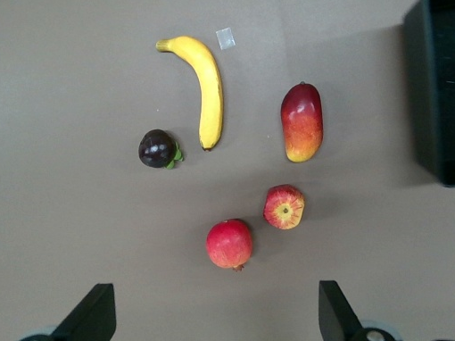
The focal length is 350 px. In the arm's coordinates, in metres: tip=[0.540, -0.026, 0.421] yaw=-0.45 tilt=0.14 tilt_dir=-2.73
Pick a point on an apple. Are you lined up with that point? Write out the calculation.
Apple: pixel (285, 204)
Spot straight below the gripper: (258, 146)
Error right in the picture ≈ 0.042 m
Error up in the picture ≈ -0.083 m
Picture right, in the arm's axes = (cos(yaw), sin(yaw)) = (cos(-0.45), sin(-0.45)) = (0.900, -0.435)
Picture up, in the arm's axes = (-sin(yaw), cos(yaw)) = (0.435, 0.900)
Move = error right * picture right + error up * picture up = 0.042 * (0.900, -0.435) + (-0.083) * (0.435, 0.900) = (0.002, -0.093) m
Target = tip + move = (0.540, -0.026) + (0.002, -0.093) = (0.542, -0.119) m
Length of the move = sqrt(0.002^2 + (-0.093)^2) = 0.093 m
Lined up (within 0.02 m)? 0.093 >= 0.02, so no
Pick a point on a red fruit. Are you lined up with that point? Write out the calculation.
Red fruit: pixel (229, 239)
Spot straight below the gripper: (258, 146)
Error right in the picture ≈ -0.046 m
Error up in the picture ≈ -0.142 m
Picture right, in the arm's axes = (cos(yaw), sin(yaw)) = (cos(-0.45), sin(-0.45)) = (0.900, -0.435)
Picture up, in the arm's axes = (-sin(yaw), cos(yaw)) = (0.435, 0.900)
Move = error right * picture right + error up * picture up = -0.046 * (0.900, -0.435) + (-0.142) * (0.435, 0.900) = (-0.103, -0.108) m
Target = tip + move = (0.540, -0.026) + (-0.103, -0.108) = (0.437, -0.134) m
Length of the move = sqrt((-0.103)^2 + (-0.108)^2) = 0.149 m
Lined up (within 0.02 m)? 0.149 >= 0.02, so no
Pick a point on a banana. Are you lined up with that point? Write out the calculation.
Banana: pixel (189, 48)
Spot straight below the gripper: (258, 146)
Error right in the picture ≈ -0.105 m
Error up in the picture ≈ 0.157 m
Picture right, in the arm's axes = (cos(yaw), sin(yaw)) = (cos(-0.45), sin(-0.45)) = (0.900, -0.435)
Picture up, in the arm's axes = (-sin(yaw), cos(yaw)) = (0.435, 0.900)
Move = error right * picture right + error up * picture up = -0.105 * (0.900, -0.435) + 0.157 * (0.435, 0.900) = (-0.026, 0.187) m
Target = tip + move = (0.540, -0.026) + (-0.026, 0.187) = (0.514, 0.161) m
Length of the move = sqrt((-0.026)^2 + 0.187^2) = 0.189 m
Lined up (within 0.02 m)? 0.189 >= 0.02, so no
